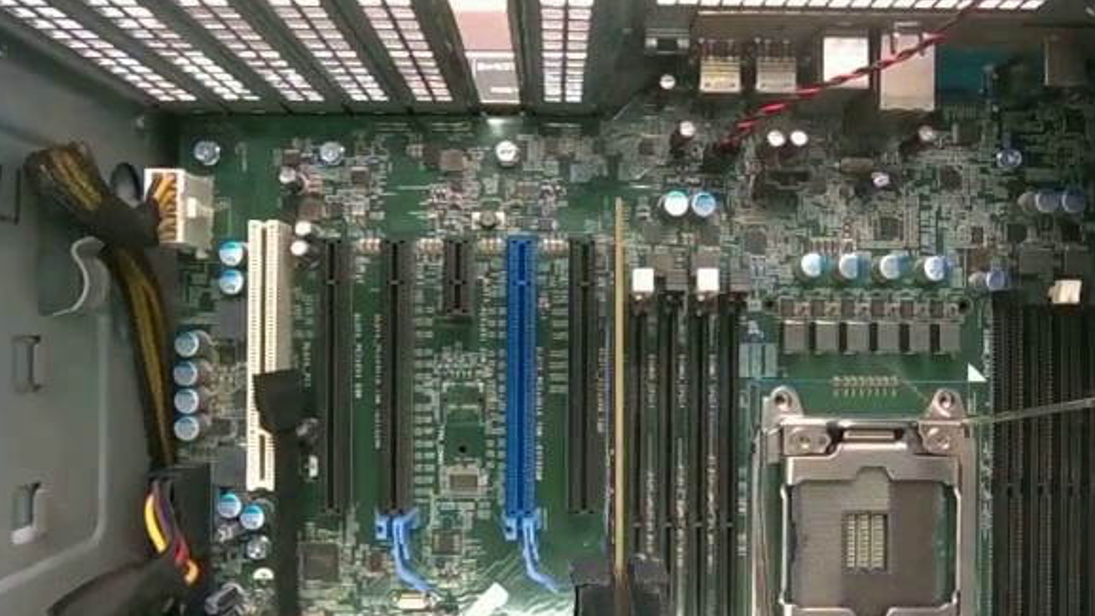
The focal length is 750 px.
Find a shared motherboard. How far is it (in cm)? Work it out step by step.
Location: (840, 287)
Endpoints: (177, 397), (1092, 393)
Size in the image = sqrt((1092 - 177)^2 + (397 - 393)^2) = 915 px
Real size ≈ 30.7 cm
Depth = focal length * real size / size in the image = 750 * 30.7 / 915 = 25.2 cm
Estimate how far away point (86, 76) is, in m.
0.211
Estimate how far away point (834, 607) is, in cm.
24.9
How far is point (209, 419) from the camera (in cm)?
24.9
